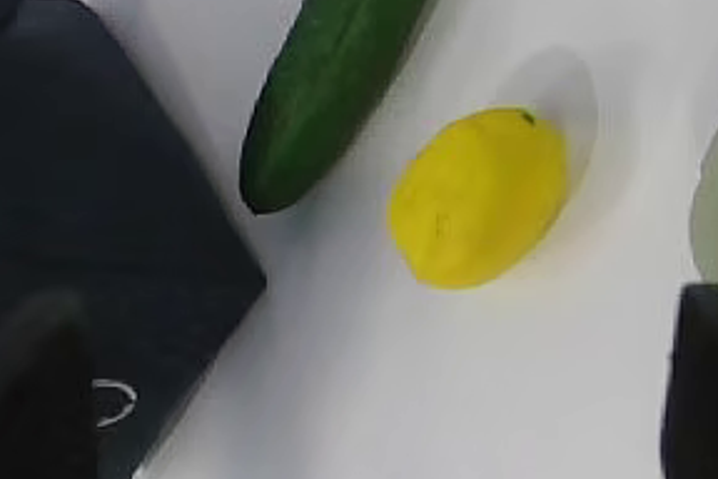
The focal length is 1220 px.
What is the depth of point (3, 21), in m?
0.440
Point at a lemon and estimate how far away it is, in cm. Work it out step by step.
Pixel: (479, 198)
Edge pixels: (410, 266), (553, 123)
Span in the image = sqrt((553 - 410)**2 + (266 - 123)**2) = 202 px
Physical span ~ 6.5 cm
Distance = focal length * physical span / span in the image = 1220 * 6.5 / 202 = 39.3 cm
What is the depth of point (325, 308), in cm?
47.7
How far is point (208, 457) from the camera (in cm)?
50.9
